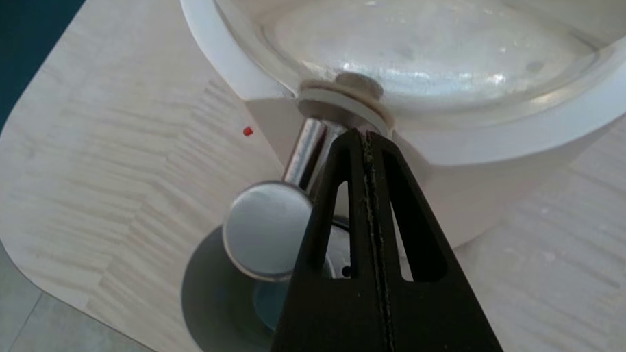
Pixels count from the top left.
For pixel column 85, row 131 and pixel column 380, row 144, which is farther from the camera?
Pixel column 85, row 131 is further.
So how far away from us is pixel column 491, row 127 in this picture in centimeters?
About 13.9cm from the camera.
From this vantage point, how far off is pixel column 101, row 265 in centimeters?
It's about 39.1cm away.
